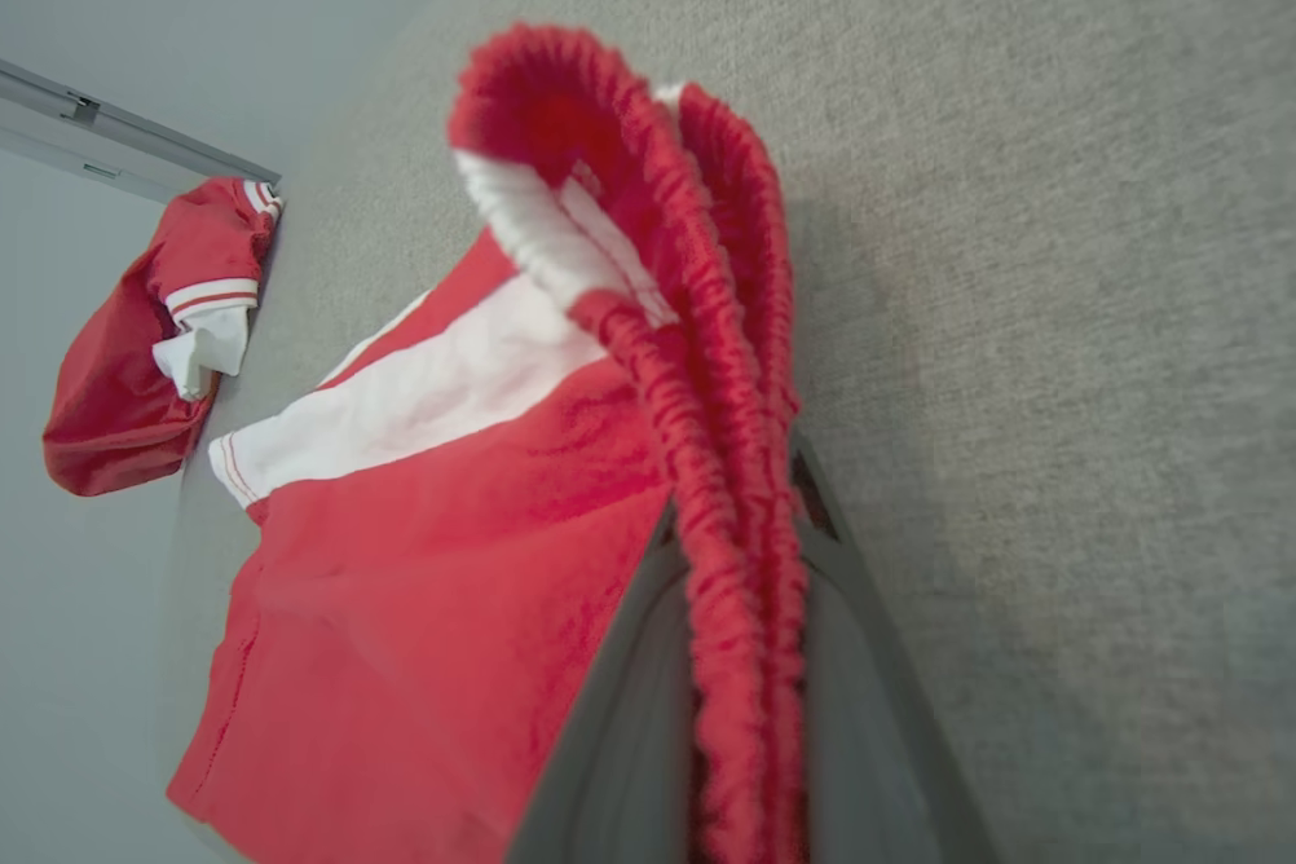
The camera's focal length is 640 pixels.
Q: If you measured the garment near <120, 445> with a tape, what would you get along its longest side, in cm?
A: 25.6
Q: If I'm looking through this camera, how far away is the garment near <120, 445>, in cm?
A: 41.4
